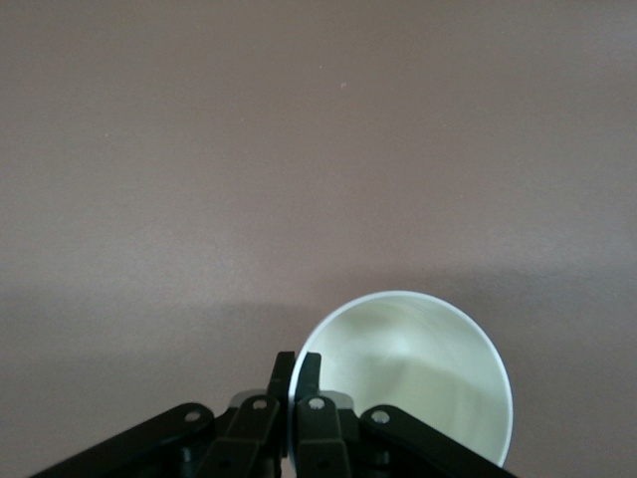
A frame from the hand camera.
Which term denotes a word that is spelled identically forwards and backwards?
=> A palindrome
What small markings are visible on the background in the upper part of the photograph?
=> A few tiny pale specks
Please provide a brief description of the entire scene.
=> A black two-fingered gripper reaches in from the bottom of the view and holds the side of a white cup between its fingertips. The cup's open top faces the camera, and its interior appears empty. The surrounding brownish-grey surface is otherwise largely bare.
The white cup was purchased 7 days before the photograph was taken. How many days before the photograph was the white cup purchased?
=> 7 days
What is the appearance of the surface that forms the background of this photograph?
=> It is a plain, smooth, brownish-grey surface.
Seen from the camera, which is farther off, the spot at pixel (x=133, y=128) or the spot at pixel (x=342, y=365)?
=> the spot at pixel (x=133, y=128)
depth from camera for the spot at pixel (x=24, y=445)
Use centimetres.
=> 25.5 centimetres
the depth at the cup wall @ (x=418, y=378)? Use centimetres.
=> 19.1 centimetres
